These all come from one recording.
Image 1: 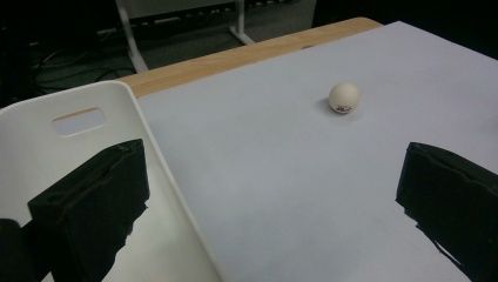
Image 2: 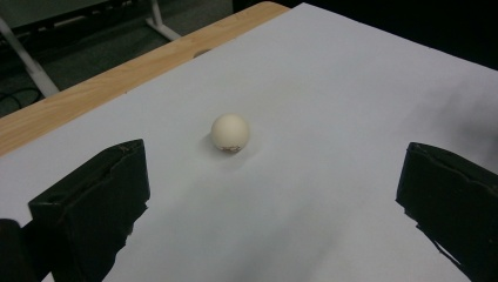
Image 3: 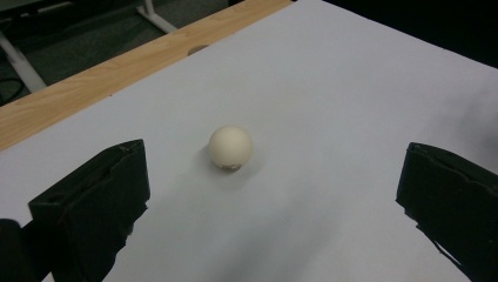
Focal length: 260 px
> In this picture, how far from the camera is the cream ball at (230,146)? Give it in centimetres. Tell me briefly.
Approximately 21.7 centimeters.
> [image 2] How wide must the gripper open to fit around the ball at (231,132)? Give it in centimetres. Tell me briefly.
Around 3.9 centimeters, I'd say.
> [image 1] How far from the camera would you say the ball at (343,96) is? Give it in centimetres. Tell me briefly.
That's 32.9 centimeters.
